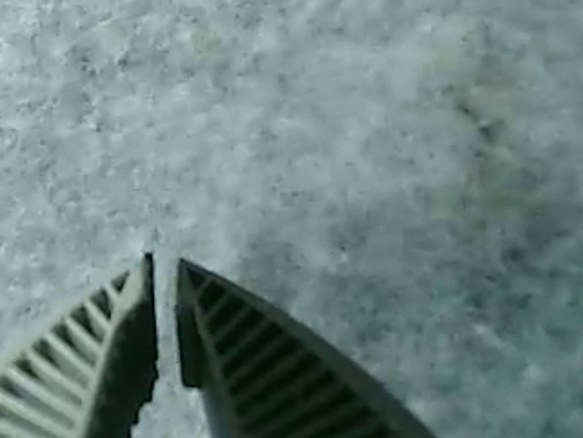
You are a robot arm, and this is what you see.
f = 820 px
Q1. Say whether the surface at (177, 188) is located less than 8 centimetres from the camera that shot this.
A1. No.

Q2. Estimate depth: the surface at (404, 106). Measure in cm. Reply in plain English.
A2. About 14.2 centimetres.

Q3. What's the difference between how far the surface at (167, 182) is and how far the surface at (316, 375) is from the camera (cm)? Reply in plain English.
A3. by 4.5 centimetres

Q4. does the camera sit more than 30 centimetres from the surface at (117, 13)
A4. No.

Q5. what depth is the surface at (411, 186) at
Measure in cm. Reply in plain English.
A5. Around 14.1 centimetres.

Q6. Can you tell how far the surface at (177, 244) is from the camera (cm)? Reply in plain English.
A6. 14.7 centimetres from the camera.

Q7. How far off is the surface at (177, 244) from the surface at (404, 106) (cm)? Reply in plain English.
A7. Roughly 4.7 centimetres in a straight line.

